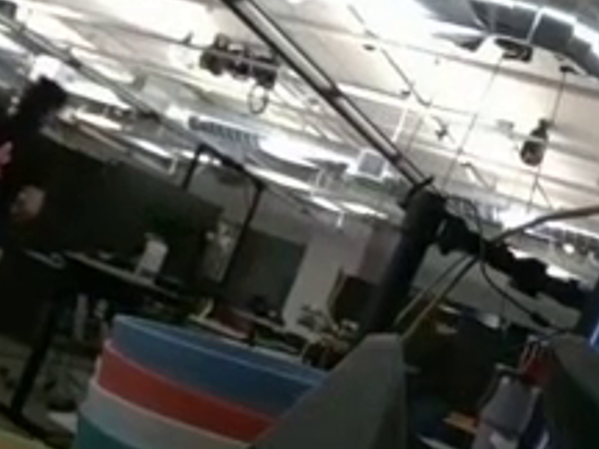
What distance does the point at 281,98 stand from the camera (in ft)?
17.957

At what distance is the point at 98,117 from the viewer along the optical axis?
5.833 metres

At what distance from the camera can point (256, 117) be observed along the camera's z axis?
220.59 inches

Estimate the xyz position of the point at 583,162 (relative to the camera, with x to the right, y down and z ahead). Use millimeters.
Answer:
(1640, -358, 5030)

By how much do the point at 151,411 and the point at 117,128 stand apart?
553.7 cm

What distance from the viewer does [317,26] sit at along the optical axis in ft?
16.911

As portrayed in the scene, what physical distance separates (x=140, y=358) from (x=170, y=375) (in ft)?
0.067

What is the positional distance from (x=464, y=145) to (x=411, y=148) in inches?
13.08

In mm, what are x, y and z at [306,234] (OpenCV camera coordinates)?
(55, 57, 5339)

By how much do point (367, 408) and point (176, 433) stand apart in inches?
12.91

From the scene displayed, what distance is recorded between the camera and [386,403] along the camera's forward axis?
0.085 m

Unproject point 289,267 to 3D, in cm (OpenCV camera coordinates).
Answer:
(-4.1, 24.9, 526.5)

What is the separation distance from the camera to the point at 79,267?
15.735 feet

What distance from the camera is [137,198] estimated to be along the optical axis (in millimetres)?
5060

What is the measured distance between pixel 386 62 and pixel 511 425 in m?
4.089

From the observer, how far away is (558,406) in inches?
3.71

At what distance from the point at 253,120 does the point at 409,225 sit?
4.277m

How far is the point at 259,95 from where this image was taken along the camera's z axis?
5.504m
